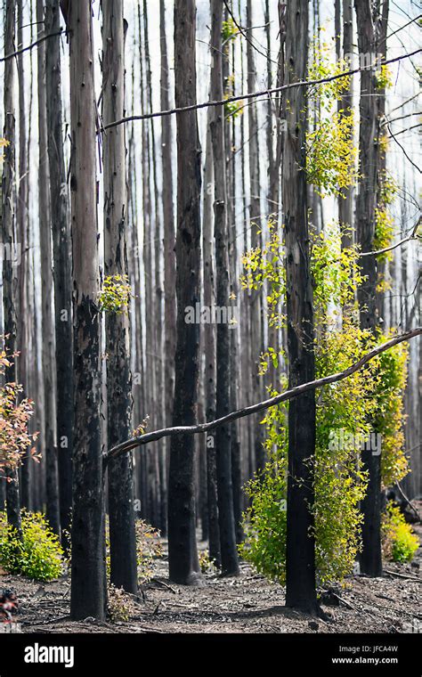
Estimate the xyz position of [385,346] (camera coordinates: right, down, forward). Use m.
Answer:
(1.58, 0.07, 8.31)

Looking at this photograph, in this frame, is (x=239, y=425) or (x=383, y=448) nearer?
(x=383, y=448)

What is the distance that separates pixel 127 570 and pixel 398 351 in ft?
22.7

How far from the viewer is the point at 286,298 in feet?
33.5

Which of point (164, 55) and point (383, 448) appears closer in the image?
point (383, 448)

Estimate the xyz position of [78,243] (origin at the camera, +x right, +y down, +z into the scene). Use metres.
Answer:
(-1.21, -0.87, 8.39)

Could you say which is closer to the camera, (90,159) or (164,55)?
(90,159)

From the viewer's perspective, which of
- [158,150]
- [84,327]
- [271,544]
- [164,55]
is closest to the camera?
[84,327]

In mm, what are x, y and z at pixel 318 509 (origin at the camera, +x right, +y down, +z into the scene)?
(1169, 1858, 10000)

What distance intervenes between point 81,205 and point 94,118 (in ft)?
2.71

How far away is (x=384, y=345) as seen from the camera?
27.3 feet

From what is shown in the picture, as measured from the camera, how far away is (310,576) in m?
9.91

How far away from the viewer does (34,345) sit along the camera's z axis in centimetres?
3303

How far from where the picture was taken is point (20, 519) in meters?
13.5

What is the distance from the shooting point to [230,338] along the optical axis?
17.1 metres

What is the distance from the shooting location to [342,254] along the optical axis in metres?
10.5

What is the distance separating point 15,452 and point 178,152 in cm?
533

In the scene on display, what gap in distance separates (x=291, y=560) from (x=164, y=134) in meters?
12.2

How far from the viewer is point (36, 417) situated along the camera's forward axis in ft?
113

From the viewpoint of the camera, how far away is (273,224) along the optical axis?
1078 cm

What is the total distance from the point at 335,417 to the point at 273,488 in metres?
1.10

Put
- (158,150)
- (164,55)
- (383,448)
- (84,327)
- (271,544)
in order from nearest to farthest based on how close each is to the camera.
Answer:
(84,327) < (271,544) < (383,448) < (164,55) < (158,150)

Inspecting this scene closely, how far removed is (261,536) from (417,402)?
33401mm
